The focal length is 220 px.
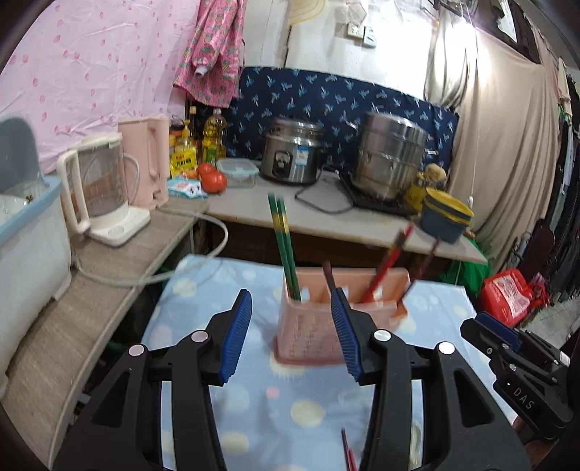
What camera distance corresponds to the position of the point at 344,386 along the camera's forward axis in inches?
10.73

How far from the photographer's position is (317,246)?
752 mm

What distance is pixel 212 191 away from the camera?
0.698 meters

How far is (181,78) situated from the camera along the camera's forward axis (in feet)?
2.168

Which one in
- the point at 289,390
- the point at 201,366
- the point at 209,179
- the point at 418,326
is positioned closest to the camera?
the point at 201,366

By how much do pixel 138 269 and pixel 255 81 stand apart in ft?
3.277

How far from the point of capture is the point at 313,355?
290 mm

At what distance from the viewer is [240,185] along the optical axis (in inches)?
30.76

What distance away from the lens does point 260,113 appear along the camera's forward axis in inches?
39.07

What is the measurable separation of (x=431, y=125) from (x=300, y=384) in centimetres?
124.0

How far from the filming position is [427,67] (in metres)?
0.831

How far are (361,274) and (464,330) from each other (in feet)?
0.564

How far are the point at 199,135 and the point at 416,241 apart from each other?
0.955m

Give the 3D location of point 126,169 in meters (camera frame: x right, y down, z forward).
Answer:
(-0.397, -0.161, 0.417)

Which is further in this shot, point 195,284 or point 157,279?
point 195,284

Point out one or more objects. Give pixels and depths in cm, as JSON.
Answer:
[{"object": "steel steamer pot", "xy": [392, 159], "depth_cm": 69.4}, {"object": "blue dotted cloth", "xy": [203, 290], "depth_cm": 40.5}, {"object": "pink plastic utensil basket", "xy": [308, 326], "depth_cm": 25.0}, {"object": "counter", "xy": [326, 217], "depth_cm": 69.7}, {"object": "blender jug", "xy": [101, 188], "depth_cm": 33.2}, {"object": "rice cooker", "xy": [291, 155], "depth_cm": 80.4}]

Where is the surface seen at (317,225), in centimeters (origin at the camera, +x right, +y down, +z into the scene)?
(7.7, -2.8, 63.9)

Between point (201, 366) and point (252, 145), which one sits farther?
point (252, 145)
